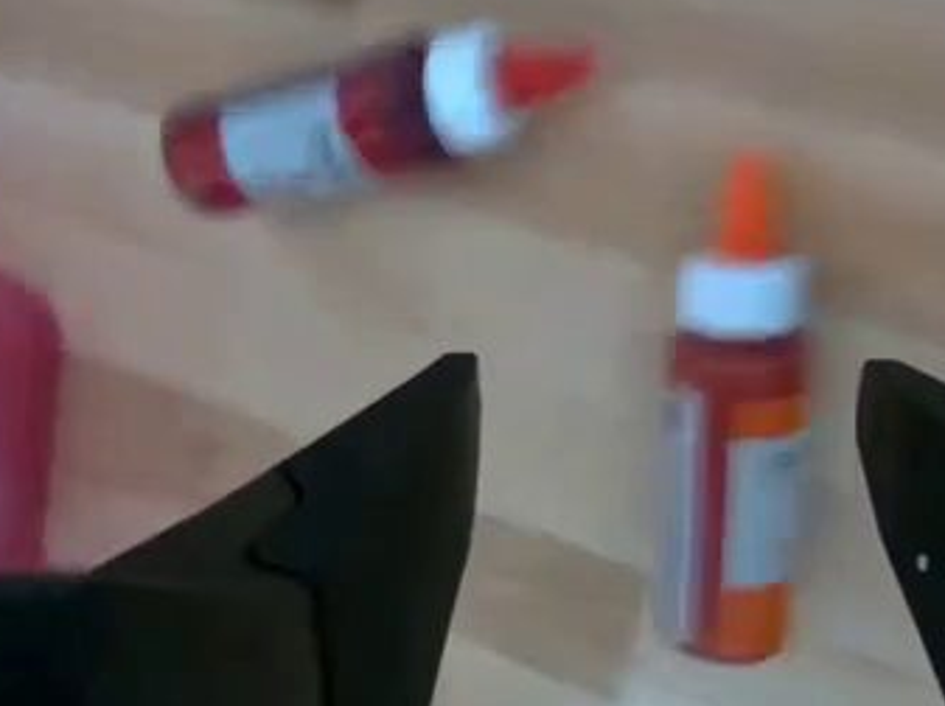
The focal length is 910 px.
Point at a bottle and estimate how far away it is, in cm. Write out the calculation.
Position in the image: (422, 105)
Edge pixels: (362, 54), (397, 175)
Size in pixels = √((397 − 362)² + (175 − 54)²) = 126 px
Physical size ≈ 3.1 cm
Depth = focal length × physical size ÷ size in pixels = 910 × 3.1 ÷ 126 = 22.4 cm
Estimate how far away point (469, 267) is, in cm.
25.7
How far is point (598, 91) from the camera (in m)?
0.234
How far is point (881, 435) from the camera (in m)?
0.099
